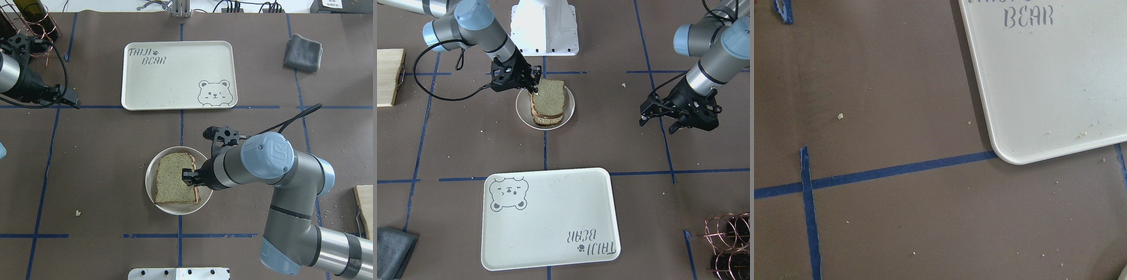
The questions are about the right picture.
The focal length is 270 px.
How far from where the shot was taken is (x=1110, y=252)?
1.133ft

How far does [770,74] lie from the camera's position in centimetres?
27.5

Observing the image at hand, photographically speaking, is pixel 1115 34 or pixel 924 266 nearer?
pixel 924 266

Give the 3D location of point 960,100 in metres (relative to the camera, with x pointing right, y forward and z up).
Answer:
(0.024, 0.324, 0.049)

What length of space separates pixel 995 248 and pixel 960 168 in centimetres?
9.8

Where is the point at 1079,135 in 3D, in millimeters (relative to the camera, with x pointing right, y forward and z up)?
(183, 357, 8)

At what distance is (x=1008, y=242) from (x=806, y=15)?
0.339 m

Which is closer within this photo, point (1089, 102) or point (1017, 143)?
point (1017, 143)

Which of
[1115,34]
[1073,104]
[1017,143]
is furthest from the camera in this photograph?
[1115,34]

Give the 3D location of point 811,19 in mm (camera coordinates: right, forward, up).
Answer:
(-141, 294, 133)

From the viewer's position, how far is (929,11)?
332 millimetres

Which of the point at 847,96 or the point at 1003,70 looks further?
the point at 1003,70

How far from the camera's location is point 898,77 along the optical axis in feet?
1.015

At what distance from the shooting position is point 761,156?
0.262m

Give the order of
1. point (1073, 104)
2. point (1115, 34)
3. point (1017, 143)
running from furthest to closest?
point (1115, 34), point (1073, 104), point (1017, 143)

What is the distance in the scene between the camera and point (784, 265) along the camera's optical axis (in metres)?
0.253

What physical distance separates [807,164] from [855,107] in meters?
0.076

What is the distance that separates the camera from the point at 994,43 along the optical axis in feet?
1.141

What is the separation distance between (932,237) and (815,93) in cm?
19.5

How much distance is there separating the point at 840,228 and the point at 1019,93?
10.26 inches

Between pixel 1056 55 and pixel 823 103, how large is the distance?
303mm

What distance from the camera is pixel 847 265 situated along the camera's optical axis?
0.267 meters

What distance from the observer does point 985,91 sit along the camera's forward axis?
33.3 centimetres
